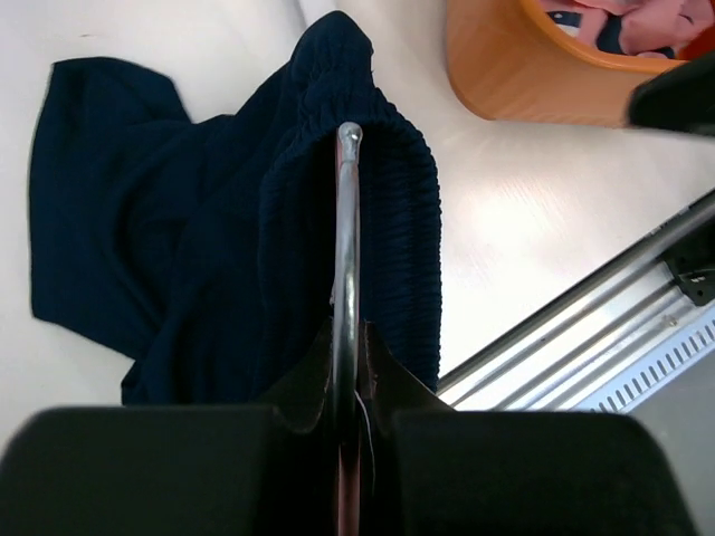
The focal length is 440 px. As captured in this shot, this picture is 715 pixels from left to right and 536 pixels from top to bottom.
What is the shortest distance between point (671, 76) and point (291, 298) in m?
0.150

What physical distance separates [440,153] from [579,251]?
6.75 inches

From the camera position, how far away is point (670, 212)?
0.447m

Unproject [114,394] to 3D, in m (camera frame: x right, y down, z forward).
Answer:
(-0.212, 0.106, 0.373)

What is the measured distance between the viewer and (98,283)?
0.364 metres

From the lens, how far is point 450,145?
413mm

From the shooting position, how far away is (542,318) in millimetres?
427

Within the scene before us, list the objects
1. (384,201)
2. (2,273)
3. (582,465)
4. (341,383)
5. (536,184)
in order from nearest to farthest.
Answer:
(582,465)
(341,383)
(384,201)
(2,273)
(536,184)

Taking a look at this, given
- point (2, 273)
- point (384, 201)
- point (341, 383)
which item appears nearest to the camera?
point (341, 383)

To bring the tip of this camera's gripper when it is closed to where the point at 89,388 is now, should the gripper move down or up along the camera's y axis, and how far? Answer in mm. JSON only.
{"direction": "down", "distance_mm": 80}

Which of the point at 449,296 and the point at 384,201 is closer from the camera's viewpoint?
the point at 384,201

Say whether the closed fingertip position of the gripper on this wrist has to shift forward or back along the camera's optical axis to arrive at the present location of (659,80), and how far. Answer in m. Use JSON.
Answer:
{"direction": "back", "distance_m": 0.041}

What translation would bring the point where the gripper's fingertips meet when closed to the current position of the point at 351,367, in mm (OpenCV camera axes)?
(0, 2, -52)

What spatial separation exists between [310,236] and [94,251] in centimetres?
25.9

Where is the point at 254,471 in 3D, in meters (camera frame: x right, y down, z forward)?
(-0.008, 0.014, 0.031)

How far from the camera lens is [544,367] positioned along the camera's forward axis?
0.428 m

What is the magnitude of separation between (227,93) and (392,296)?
0.978 feet

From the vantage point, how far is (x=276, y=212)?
0.189 meters

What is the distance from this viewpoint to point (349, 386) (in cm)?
8.8

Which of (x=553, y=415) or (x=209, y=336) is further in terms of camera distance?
(x=209, y=336)

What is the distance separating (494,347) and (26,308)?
41.7cm

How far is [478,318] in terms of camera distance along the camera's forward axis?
1.375ft

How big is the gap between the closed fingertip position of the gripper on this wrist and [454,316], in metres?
0.283

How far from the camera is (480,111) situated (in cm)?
40.2

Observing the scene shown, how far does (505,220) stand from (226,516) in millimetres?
426

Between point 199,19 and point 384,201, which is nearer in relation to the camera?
point 384,201

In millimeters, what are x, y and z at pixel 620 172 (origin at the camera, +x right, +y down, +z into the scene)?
(266, -101, 439)
